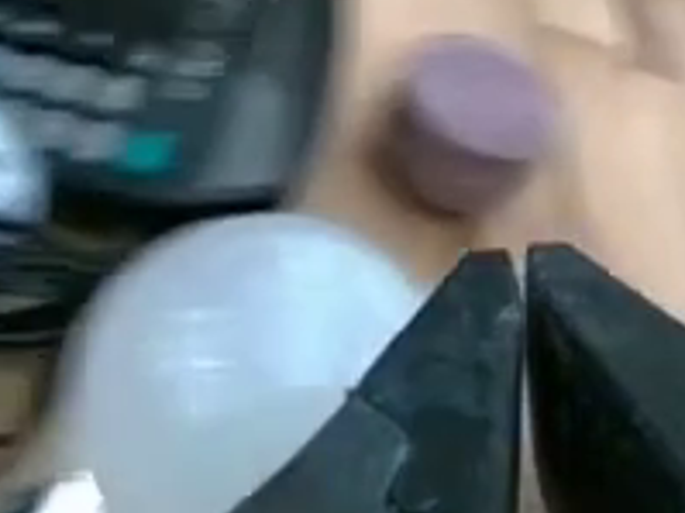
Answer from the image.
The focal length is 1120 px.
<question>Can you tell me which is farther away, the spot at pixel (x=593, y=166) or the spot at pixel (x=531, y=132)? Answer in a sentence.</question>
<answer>The spot at pixel (x=593, y=166) is the more distant one.</answer>
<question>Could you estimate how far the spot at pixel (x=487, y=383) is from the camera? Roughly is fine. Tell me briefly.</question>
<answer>About 76 millimetres.</answer>
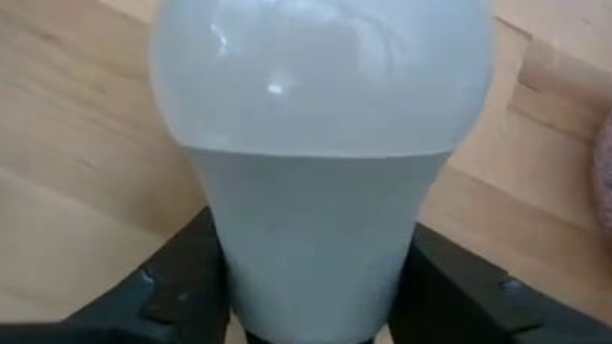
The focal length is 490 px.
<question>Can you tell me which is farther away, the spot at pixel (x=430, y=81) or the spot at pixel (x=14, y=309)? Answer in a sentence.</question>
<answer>The spot at pixel (x=14, y=309) is the more distant one.</answer>
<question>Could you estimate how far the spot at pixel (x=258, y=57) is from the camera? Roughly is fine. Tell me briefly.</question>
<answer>About 63 millimetres.</answer>
